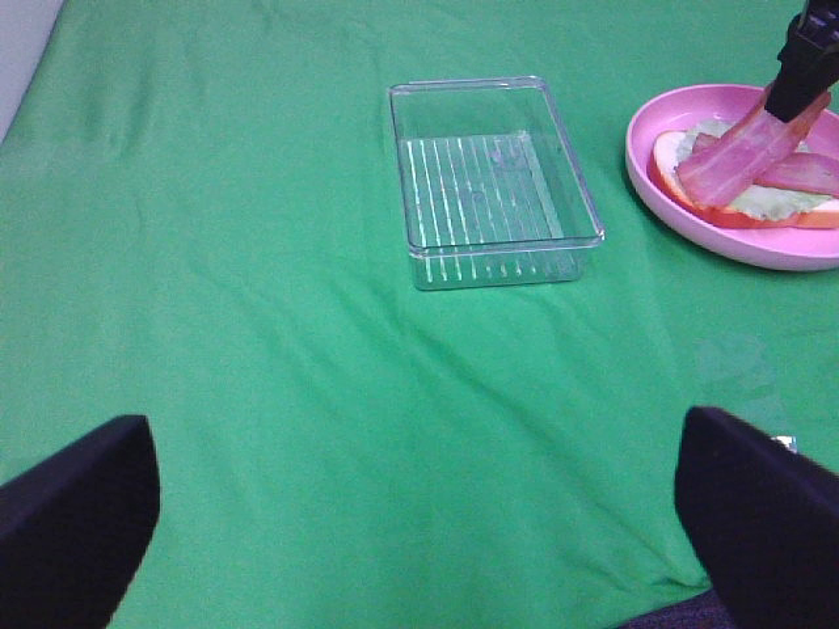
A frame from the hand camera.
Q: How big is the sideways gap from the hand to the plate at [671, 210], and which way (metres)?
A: 0.193 metres to the right
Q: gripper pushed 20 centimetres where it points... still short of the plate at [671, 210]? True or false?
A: true
